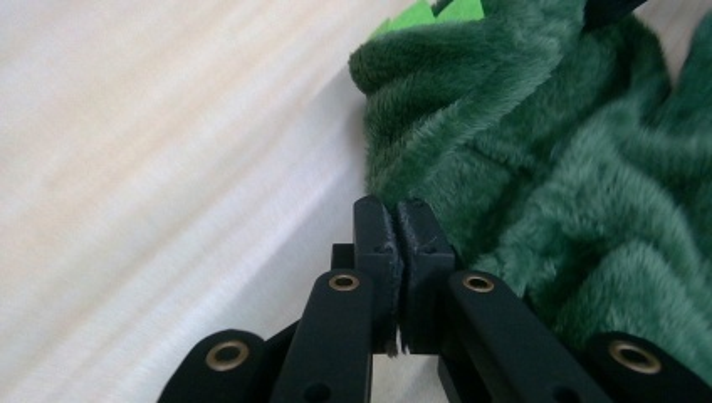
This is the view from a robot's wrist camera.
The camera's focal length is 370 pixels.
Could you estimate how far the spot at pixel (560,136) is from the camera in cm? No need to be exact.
Along the camera's viewing axis, the spot at pixel (560,136) is 13 cm out.

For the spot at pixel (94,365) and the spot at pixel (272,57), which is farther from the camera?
Between the spot at pixel (94,365) and the spot at pixel (272,57), the more distant from the lens is the spot at pixel (272,57).

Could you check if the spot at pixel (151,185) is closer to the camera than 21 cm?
yes

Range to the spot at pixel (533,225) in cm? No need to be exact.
Looking through the camera, the spot at pixel (533,225) is about 10 cm away.

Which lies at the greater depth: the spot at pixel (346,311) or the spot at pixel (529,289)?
Given the spot at pixel (346,311) and the spot at pixel (529,289), the farther one from the lens is the spot at pixel (529,289).

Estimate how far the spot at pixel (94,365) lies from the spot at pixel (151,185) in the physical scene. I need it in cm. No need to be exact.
The distance of the spot at pixel (151,185) from the spot at pixel (94,365) is about 7 cm.

